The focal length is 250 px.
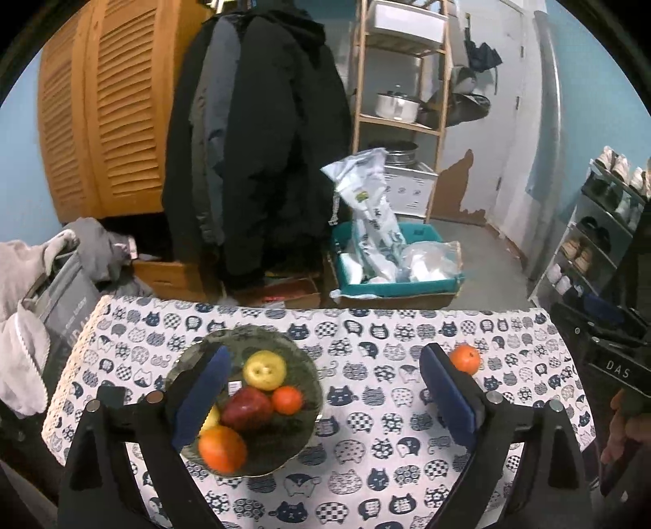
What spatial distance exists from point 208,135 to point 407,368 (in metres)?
0.625

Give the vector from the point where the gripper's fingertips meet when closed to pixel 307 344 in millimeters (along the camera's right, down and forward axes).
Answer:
(-27, 87, 294)

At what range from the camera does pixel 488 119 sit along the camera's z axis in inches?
46.93

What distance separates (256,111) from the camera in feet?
1.456

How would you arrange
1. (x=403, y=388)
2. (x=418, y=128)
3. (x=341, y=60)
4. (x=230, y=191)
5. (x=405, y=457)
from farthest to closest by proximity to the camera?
(x=341, y=60) → (x=418, y=128) → (x=230, y=191) → (x=403, y=388) → (x=405, y=457)

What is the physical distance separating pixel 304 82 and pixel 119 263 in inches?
31.53

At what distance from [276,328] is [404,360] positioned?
0.785ft

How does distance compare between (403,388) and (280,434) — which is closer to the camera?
(280,434)

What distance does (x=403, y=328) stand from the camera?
45.3 cm

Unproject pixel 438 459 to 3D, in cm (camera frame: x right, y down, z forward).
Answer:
(17.1, 27.6, 26.8)

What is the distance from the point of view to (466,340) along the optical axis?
44.3cm

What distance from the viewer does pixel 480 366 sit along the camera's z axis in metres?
0.401

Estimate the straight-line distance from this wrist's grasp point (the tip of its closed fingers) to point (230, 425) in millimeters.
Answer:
244

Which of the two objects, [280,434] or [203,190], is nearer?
[280,434]

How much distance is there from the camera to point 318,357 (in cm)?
39.8

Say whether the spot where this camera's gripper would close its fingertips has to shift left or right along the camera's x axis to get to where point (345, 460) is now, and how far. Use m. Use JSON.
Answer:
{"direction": "right", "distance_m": 0.029}

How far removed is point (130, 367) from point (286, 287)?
1.925 ft

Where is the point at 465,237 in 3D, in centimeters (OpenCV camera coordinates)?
(100.2, -26.1, 155.5)

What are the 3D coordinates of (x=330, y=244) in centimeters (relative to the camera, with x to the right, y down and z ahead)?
(2.1, -8.7, 71.3)

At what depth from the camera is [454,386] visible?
0.076 m

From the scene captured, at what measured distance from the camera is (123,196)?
0.598 metres

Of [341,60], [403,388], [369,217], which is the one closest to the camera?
[403,388]

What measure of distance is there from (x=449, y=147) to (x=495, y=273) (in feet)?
2.882

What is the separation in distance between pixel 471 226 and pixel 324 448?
194.6 centimetres

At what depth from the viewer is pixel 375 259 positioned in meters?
0.644

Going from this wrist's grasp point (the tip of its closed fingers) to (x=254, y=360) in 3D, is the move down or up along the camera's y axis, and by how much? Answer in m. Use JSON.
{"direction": "down", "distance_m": 0.083}

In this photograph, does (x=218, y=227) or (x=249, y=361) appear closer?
(x=249, y=361)
